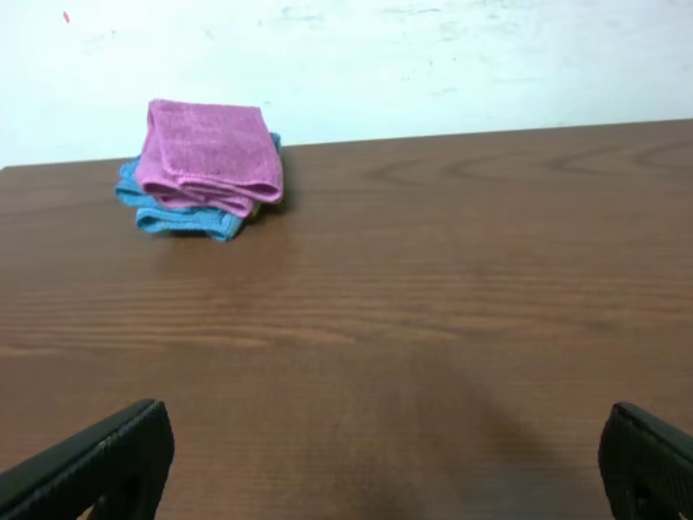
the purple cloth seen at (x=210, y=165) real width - 12.2 centimeters
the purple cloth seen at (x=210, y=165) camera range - 41.8 centimeters
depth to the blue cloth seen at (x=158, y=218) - 43.5 centimeters
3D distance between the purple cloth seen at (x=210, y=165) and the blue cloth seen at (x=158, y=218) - 7.4 centimeters
